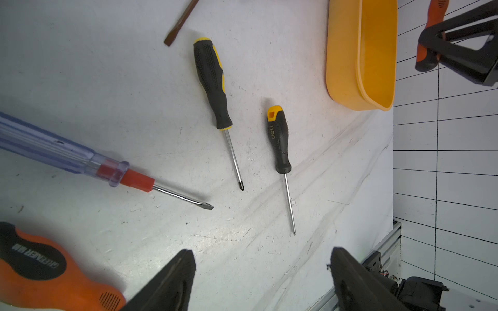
Which direction, right or left, would you tug the yellow storage box at (371, 47) to get it farther from the middle of the image? right
What sign is the yellow storage box at (371, 47)'s horizontal offset from centre if leftward counts as positive, positive or negative? negative
